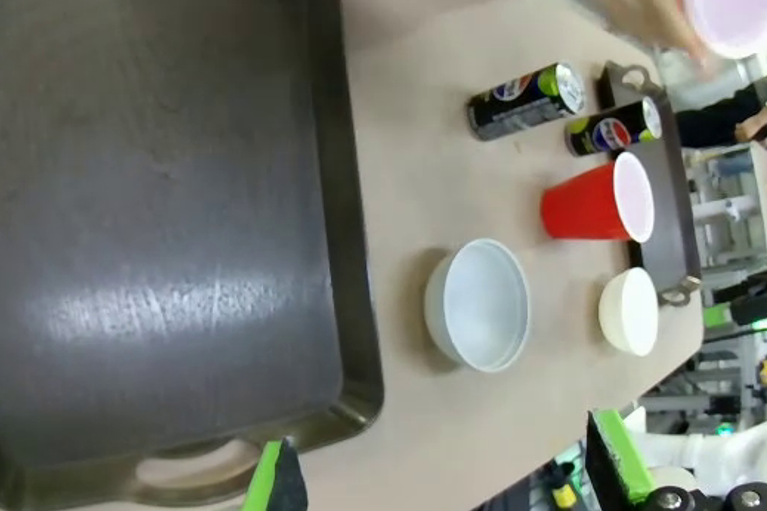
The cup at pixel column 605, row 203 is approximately 3.0 inches in width.
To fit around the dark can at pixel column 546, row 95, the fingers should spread 1.8 inches.
